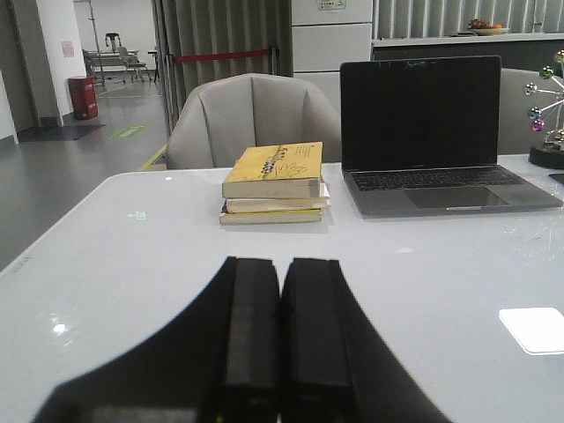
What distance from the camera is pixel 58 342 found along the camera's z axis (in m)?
0.414

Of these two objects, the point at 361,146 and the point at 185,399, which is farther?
the point at 361,146

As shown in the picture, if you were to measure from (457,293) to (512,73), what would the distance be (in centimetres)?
85.2

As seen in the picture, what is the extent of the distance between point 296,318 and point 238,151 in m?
1.122

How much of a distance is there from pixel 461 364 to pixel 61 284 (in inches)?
17.28

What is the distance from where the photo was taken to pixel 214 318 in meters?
0.086

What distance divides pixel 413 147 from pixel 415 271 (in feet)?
1.265

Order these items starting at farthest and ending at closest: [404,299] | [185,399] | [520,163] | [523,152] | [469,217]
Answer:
[523,152] > [520,163] > [469,217] > [404,299] > [185,399]

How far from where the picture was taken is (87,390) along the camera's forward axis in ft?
0.200

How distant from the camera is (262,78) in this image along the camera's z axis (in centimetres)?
121.1

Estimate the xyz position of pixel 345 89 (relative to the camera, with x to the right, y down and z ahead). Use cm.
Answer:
(11.9, -19.3, 81.4)

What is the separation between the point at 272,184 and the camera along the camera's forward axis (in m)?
0.636

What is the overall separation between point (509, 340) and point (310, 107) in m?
0.861

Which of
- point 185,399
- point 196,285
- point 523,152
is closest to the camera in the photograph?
point 185,399

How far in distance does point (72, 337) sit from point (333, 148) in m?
0.802

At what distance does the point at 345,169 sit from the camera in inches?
33.04

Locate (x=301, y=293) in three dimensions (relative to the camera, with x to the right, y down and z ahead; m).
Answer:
(0.004, 0.023, 0.097)

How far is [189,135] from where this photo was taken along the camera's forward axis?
1104 millimetres

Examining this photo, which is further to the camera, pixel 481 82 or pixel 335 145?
pixel 335 145

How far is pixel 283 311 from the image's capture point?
95mm

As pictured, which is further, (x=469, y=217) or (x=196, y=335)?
(x=469, y=217)

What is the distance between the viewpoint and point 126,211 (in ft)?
2.366

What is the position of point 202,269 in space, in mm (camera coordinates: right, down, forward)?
(-99, 95, 532)
